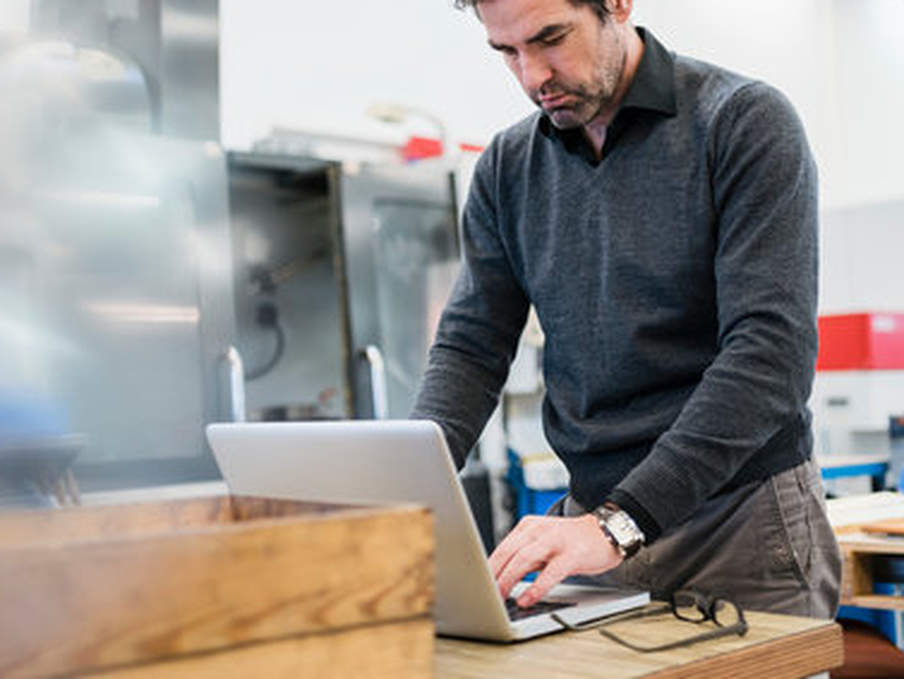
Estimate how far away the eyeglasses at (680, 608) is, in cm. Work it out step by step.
Opposite edges: (575, 630), (728, 601)
True size ~ 13.5 cm
Size in the image = sqrt((728 - 575)**2 + (630 - 601)**2) = 156 px
Focal length ~ 1190 px
Depth = focal length * true size / size in the image = 1190 * 13.5 / 156 = 103.0 cm
